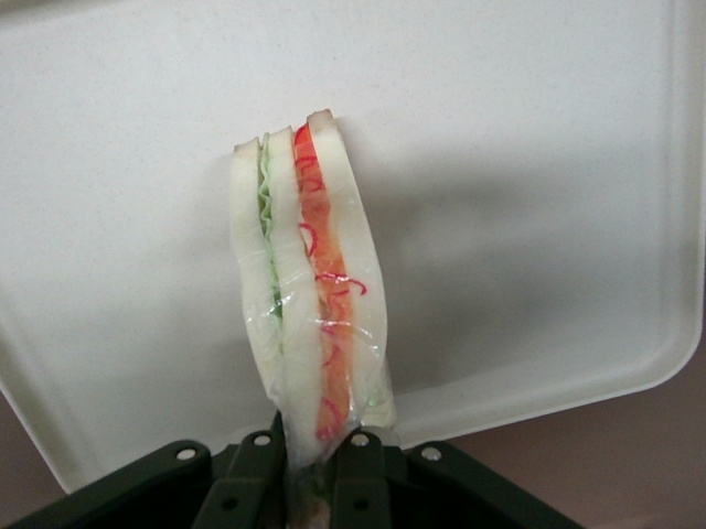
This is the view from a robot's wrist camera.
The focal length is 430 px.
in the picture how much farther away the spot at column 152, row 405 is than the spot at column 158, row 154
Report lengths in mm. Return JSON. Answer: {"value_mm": 44}
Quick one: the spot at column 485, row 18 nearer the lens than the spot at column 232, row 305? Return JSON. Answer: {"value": true}
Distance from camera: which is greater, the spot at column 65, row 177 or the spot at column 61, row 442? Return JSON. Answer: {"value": "spot at column 61, row 442"}
